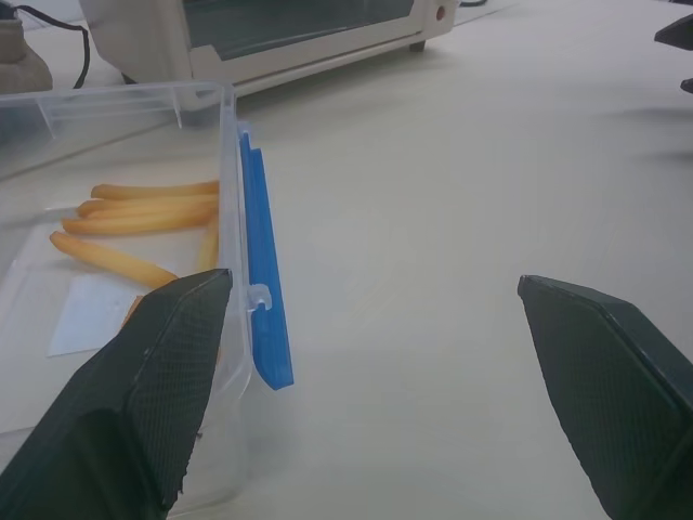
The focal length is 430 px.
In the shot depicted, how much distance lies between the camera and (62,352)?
0.17 metres

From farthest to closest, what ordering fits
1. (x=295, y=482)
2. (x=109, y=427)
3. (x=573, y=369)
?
(x=295, y=482)
(x=573, y=369)
(x=109, y=427)

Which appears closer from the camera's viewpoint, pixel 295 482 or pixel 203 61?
pixel 295 482

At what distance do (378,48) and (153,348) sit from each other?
40.2 centimetres

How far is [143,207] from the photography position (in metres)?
0.23

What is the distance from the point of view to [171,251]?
21.6cm

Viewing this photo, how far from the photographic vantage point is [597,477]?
0.07 m

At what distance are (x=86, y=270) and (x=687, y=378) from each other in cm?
23.0

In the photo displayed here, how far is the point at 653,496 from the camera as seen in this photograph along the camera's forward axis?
0.201ft

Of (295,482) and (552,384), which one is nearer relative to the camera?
(552,384)

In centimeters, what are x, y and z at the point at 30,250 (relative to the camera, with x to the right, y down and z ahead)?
(-16.5, -0.6, 22.0)

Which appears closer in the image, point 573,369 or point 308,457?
point 573,369

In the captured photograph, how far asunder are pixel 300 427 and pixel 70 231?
6.82 inches

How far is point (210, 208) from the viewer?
0.23 m

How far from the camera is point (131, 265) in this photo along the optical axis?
0.20 meters

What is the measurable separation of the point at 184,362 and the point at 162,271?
0.458 ft

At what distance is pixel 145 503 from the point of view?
2.51 inches

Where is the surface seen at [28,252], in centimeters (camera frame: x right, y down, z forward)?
(-16.6, -0.5, 22.0)

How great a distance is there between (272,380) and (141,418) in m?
0.08

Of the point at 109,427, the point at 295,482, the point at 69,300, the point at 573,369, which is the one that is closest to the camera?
the point at 109,427

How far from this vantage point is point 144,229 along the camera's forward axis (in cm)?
22.7

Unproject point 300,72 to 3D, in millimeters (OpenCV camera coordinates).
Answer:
(-39, -160, 357)

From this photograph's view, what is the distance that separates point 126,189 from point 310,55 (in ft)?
0.66
